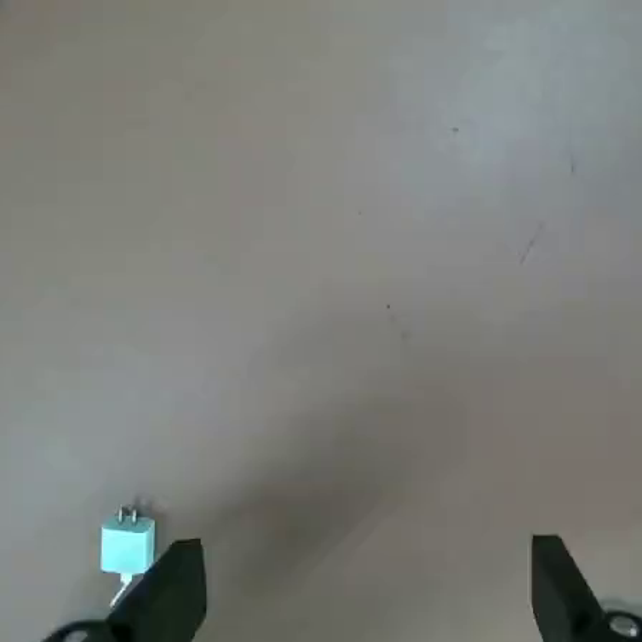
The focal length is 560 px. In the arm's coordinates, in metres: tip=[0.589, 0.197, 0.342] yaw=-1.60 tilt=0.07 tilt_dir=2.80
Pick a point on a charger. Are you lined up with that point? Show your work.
Charger: pixel (129, 533)
Where the gripper would land: (402, 340)
Gap right in the picture ≈ -0.245 m
Gap up in the picture ≈ -0.169 m
Picture right, in the arm's axes = (cos(yaw), sin(yaw)) = (cos(-1.60), sin(-1.60)) = (-0.029, -1.000)
Picture up, in the arm's axes = (-sin(yaw), cos(yaw)) = (1.000, -0.029)
Move = gap right · picture right + gap up · picture up = -0.245 · (-0.029, -1.000) + (-0.169) · (1.000, -0.029) = (-0.162, 0.250) m
Goal = tip + move = (0.589, 0.197) + (-0.162, 0.250) = (0.427, 0.447) m
Distance to move = √((-0.162)² + 0.250²) = 0.298 m
Lined up (within 0.02 m)? 0.298 ≥ 0.02, so no
